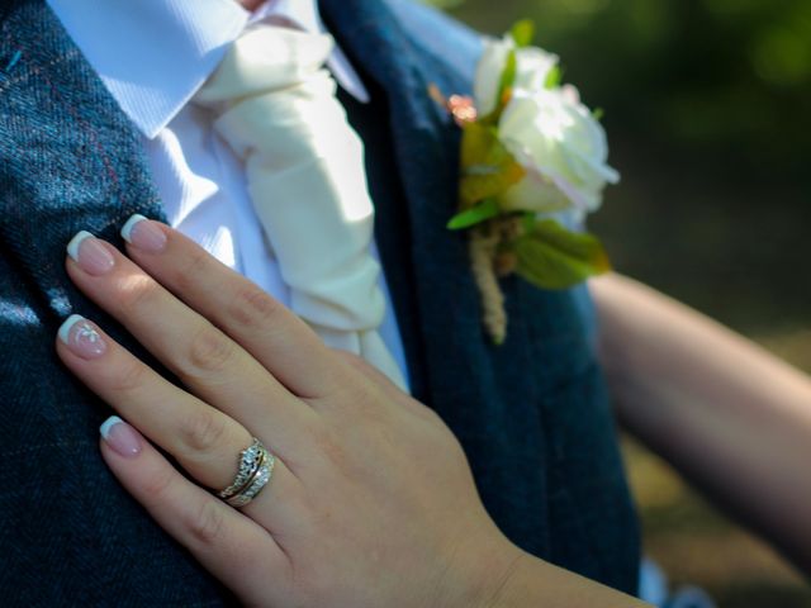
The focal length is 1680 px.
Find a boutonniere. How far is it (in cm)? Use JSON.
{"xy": [527, 174], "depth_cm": 57.1}
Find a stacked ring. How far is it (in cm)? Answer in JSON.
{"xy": [250, 475], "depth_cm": 49.4}
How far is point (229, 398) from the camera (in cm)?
50.0
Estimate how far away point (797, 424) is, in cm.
70.3
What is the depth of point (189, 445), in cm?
48.9
